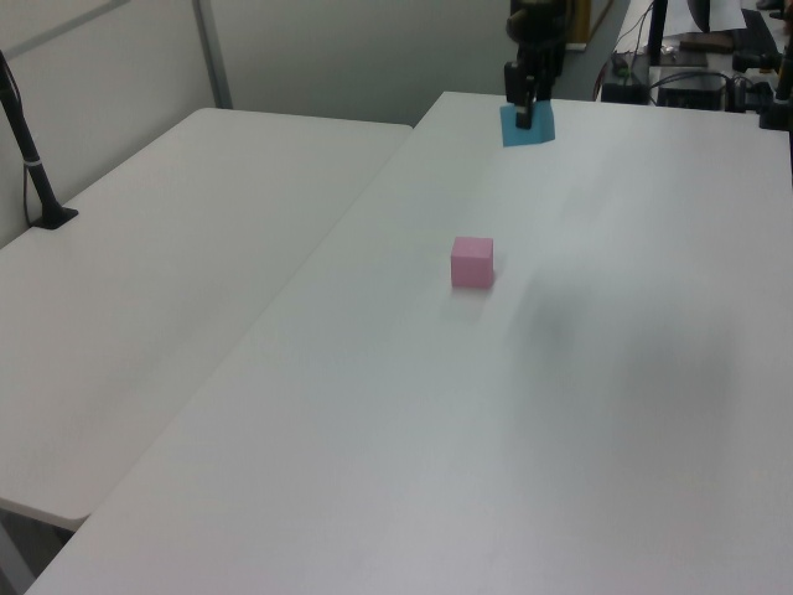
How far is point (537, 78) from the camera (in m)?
1.041
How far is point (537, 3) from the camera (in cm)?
98.0
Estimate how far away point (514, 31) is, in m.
1.016
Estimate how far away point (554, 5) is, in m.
0.993
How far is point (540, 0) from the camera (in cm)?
96.6
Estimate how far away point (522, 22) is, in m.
0.999
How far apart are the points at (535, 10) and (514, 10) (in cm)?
3.0
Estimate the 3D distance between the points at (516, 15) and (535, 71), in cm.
8.1
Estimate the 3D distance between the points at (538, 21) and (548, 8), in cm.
2.1
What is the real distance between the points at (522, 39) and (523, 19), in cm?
2.6
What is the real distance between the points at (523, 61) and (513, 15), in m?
0.060
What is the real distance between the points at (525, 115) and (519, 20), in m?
0.132
